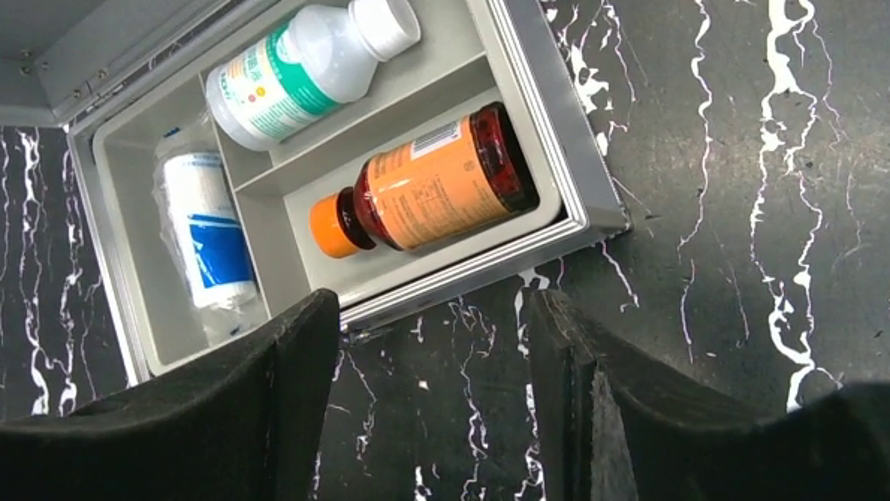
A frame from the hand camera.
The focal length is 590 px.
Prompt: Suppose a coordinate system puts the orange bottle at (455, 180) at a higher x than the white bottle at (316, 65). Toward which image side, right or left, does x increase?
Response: right

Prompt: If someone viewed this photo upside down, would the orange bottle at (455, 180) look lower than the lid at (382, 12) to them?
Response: no

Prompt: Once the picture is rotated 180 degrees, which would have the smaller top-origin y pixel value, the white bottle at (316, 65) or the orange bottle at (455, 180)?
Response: the orange bottle

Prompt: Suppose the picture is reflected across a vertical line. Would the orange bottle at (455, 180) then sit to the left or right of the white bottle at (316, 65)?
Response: left

